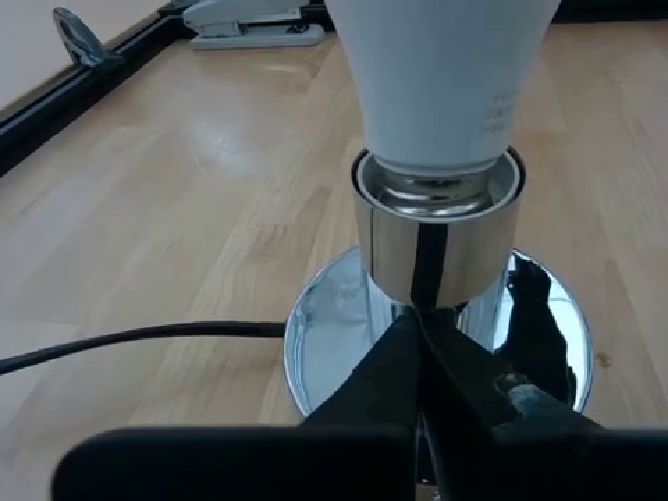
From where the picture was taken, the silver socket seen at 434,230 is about 3.5 inches away.
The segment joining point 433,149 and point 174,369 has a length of 5.1 inches.
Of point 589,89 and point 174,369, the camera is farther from point 589,89.
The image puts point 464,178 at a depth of 3.4 inches.
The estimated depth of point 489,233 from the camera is 3.6 inches.
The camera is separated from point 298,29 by 16.2 inches.
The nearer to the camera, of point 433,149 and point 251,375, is point 433,149.
